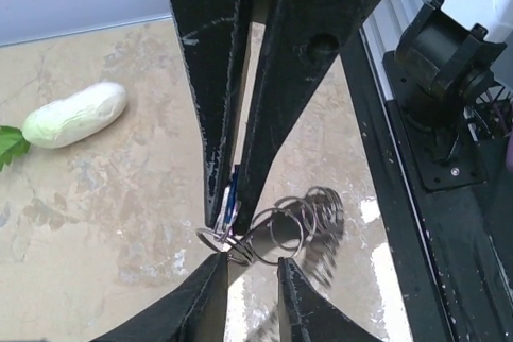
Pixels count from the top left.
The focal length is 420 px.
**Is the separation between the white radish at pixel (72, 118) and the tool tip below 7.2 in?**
no

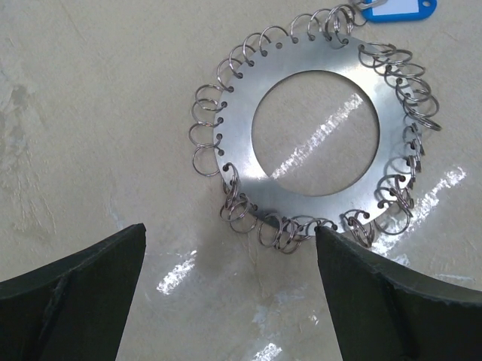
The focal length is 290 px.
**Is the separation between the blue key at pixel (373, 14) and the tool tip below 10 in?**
yes

